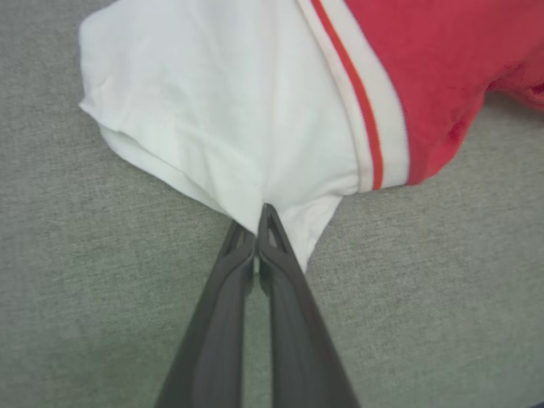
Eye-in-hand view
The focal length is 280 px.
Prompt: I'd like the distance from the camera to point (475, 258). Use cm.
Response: 12.5

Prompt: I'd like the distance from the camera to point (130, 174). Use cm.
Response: 10.3

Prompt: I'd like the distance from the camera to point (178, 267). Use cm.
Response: 10.5

